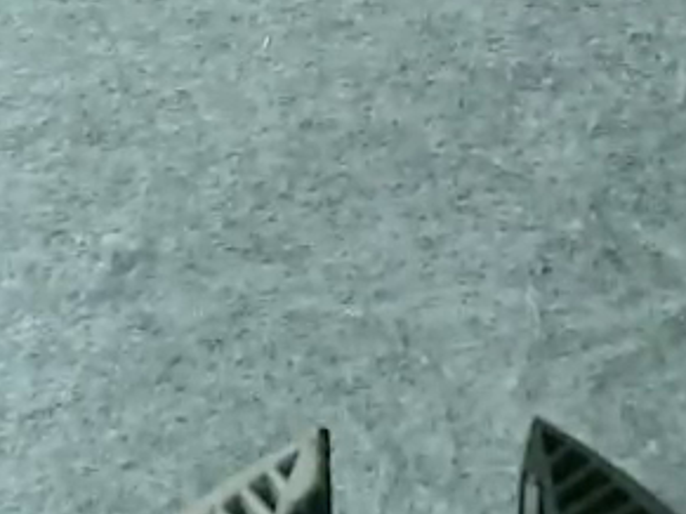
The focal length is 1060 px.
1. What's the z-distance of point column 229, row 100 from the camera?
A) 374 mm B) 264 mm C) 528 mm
A) 374 mm
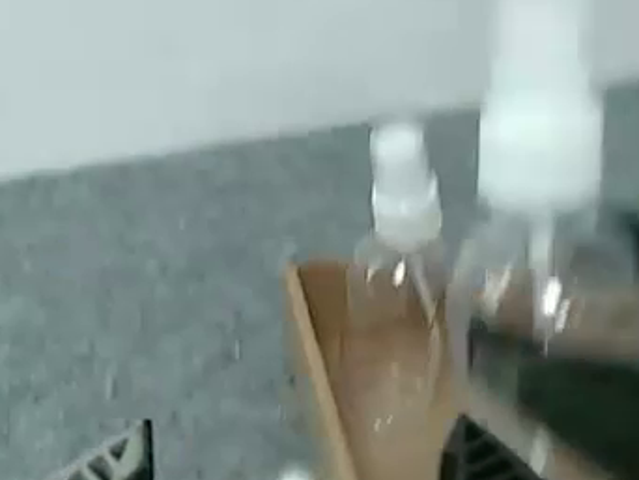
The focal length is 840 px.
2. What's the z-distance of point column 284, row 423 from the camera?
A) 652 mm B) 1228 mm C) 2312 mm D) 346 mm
D) 346 mm
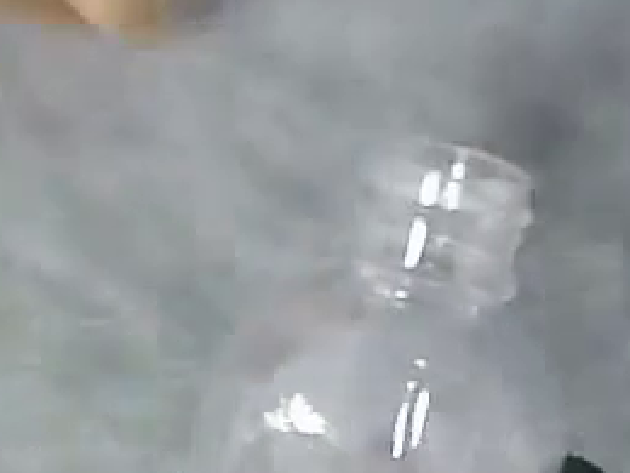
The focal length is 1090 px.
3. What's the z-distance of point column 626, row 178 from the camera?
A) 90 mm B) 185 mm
B) 185 mm
